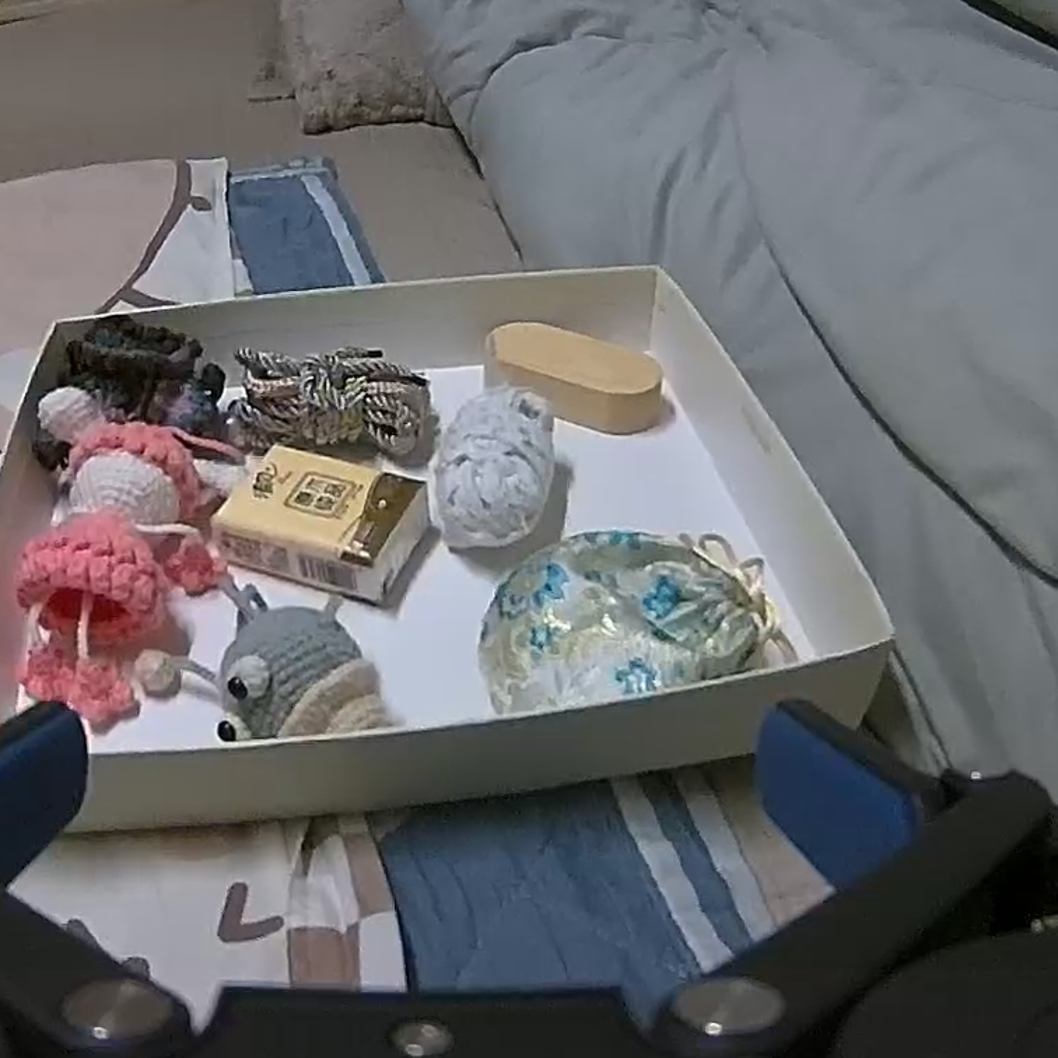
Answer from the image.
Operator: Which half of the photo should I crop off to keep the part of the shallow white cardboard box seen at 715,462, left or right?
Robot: Left.
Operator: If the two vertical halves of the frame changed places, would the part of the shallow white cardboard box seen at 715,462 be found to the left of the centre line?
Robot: Yes.
